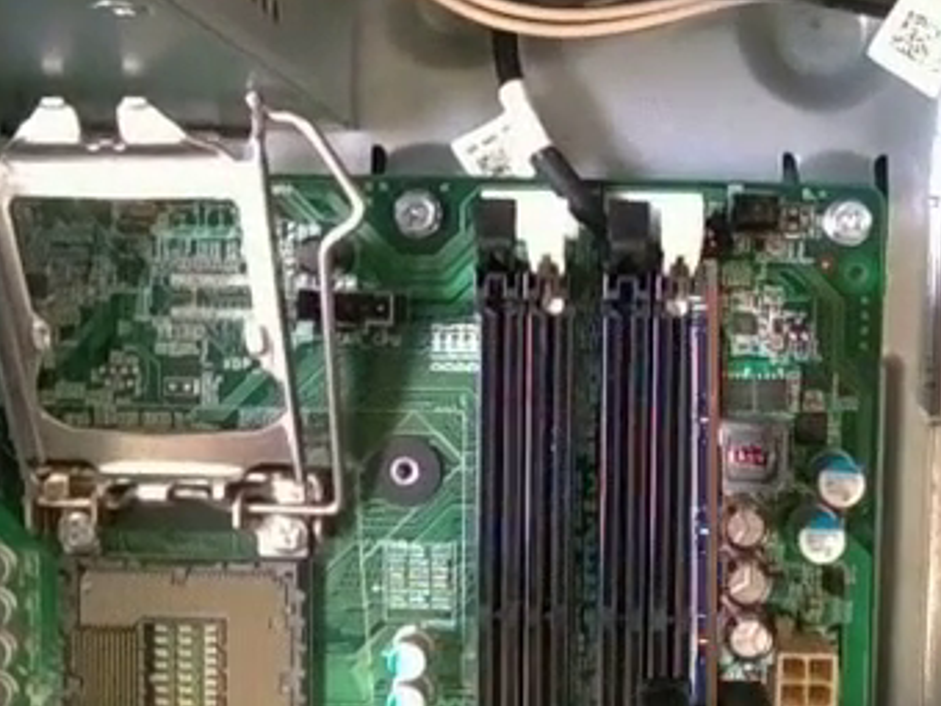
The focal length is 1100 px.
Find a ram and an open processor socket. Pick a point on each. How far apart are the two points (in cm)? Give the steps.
Ram: pixel (701, 502), depth ~ 18.0 cm
Open processor socket: pixel (170, 665), depth ~ 18.7 cm
Difference across the image ~ 9.5 cm
Depth difference = 18.7 - 18.0 = 0.7 cm
Distance = sqrt(difference across the image**2 + depth difference**2) = sqrt(9.5**2 + 0.7**2) = 9.5 cm
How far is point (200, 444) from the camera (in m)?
0.179
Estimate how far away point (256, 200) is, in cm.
16.0
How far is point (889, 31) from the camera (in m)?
0.161
